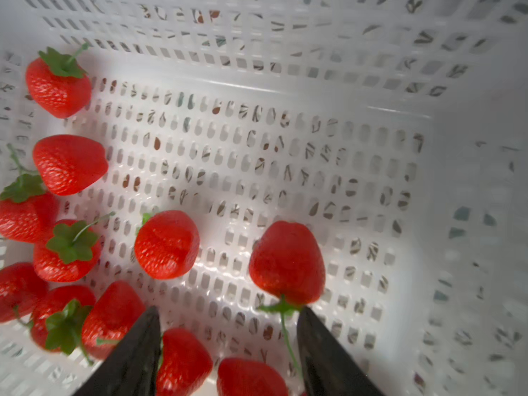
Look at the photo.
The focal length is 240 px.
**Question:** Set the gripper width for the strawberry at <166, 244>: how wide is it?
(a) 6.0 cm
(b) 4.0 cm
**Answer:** b

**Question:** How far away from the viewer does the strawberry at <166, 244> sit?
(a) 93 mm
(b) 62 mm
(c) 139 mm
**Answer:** c

